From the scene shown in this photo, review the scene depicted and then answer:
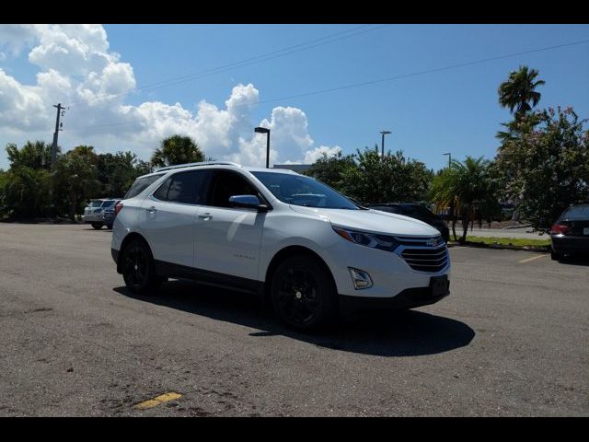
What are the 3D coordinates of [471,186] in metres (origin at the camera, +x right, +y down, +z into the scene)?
(6.70, -1.30, 19.34)

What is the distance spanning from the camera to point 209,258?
618 centimetres

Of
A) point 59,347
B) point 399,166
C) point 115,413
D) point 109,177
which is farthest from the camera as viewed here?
point 109,177

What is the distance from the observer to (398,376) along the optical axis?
4.08 metres

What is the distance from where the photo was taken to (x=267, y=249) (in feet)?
18.1

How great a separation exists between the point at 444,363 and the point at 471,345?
71 cm

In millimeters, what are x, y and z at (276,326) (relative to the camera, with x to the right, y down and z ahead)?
(-196, 1152, 5594)

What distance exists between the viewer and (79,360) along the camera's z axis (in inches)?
170

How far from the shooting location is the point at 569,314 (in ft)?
21.5

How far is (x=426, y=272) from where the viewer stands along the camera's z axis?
5156 mm

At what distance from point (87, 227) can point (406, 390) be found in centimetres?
2814

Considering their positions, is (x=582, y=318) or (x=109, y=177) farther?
(x=109, y=177)

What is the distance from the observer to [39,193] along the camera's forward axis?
117ft

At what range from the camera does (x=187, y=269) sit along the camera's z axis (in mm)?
6457

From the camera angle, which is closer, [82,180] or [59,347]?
[59,347]

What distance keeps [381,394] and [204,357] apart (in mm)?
1609

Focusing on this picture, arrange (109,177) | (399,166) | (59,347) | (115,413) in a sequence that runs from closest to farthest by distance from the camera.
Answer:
(115,413) < (59,347) < (399,166) < (109,177)

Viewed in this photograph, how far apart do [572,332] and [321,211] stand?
3.05 m

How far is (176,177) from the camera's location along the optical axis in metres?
7.08

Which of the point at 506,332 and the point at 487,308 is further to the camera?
the point at 487,308

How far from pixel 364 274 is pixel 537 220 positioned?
14266 mm

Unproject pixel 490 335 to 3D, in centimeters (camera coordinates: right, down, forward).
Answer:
(207, 121, 540)

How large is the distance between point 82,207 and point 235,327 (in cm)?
3622
